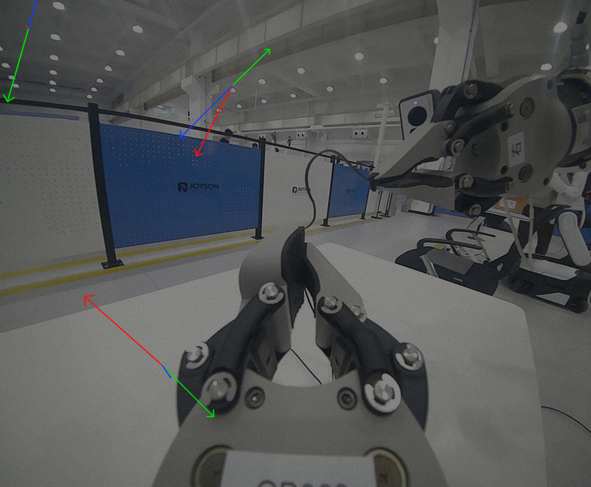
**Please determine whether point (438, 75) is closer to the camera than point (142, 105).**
Yep.

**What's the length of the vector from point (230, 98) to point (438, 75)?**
The distance separating point (230, 98) and point (438, 75) is roughly 4.94 m.

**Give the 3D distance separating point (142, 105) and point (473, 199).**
The real-world distance between point (142, 105) and point (473, 199) is approximately 7.74 m.

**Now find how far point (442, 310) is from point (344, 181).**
The Euclidean distance from point (344, 181) to point (442, 310) measures 3.42 m.

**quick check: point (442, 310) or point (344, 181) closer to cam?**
In the comparison between point (442, 310) and point (344, 181), the closer to the camera is point (442, 310).

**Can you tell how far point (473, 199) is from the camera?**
Point (473, 199) is at a depth of 0.15 m.

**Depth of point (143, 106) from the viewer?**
Along the camera's viewing axis, point (143, 106) is 5.54 m out.

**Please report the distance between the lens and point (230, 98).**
In camera coordinates, point (230, 98) has a depth of 5.85 m.

